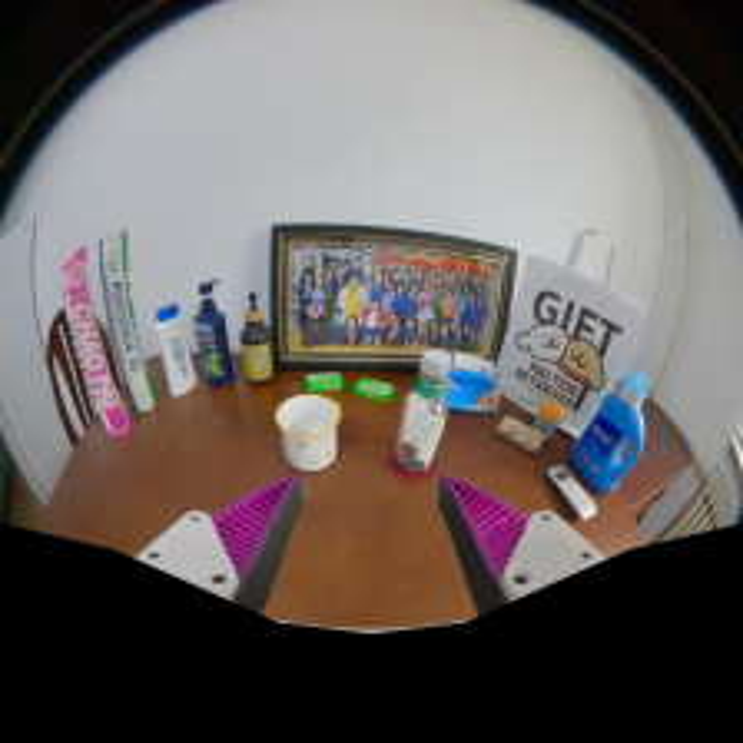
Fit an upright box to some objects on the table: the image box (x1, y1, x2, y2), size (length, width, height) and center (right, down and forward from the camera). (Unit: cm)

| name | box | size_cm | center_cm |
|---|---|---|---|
| white paper cup | [275, 395, 342, 471] | [9.8, 9.6, 9.3] | [-9.7, 10.1, 45.0] |

